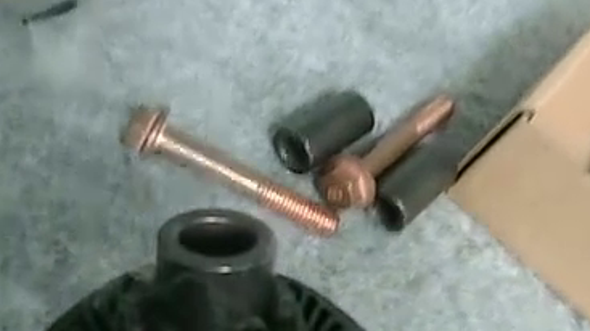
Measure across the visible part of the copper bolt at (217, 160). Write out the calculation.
Actual size: about 7.5 cm
Edge pixels: (128, 120), (337, 215)
Size in the image = sqrt((337 - 128)^2 + (215 - 120)^2) = 230 px
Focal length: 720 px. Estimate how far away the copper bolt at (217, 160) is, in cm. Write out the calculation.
Distance from the camera = focal length * actual size / size in the image = 720 * 7.5 / 230 = 23.5 cm
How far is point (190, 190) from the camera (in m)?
0.232
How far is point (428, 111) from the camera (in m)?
0.275
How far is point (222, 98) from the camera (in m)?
0.257
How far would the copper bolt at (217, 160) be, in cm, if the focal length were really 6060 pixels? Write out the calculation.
Distance from the camera = focal length * actual size / size in the image = 6060 * 7.5 / 230 = 197.6 cm
